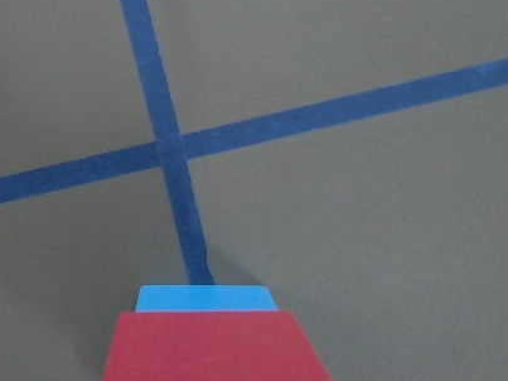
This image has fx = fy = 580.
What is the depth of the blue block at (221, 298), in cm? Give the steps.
True size ≈ 4.9 cm
Edges: (138, 298), (272, 298)
Apparent size = 272 − 138 = 134 px
Depth = focal length × true size / apparent size = 580 × 4.9 / 134 = 21.2 cm
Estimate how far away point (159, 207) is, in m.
0.228
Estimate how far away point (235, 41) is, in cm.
22.7
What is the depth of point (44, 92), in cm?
22.8
